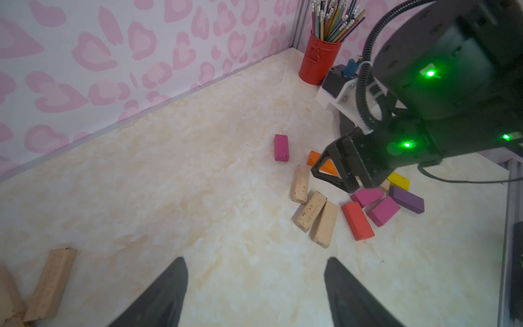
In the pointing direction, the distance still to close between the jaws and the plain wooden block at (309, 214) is 18.7 cm.
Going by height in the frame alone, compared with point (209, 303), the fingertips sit higher.
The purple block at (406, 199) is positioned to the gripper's right.
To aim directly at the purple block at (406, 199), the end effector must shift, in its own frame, down.
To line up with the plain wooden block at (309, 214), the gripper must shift right.
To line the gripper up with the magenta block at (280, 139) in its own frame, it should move 5.5 cm to the right and 5.4 cm down.
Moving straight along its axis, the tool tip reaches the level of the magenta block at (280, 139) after 32.6 cm.
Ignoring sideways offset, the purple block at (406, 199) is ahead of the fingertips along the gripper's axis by 22.7 cm.
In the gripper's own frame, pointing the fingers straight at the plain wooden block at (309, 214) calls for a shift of 9.4 cm to the right and 13.4 cm down.
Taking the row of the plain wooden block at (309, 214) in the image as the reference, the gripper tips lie below it.
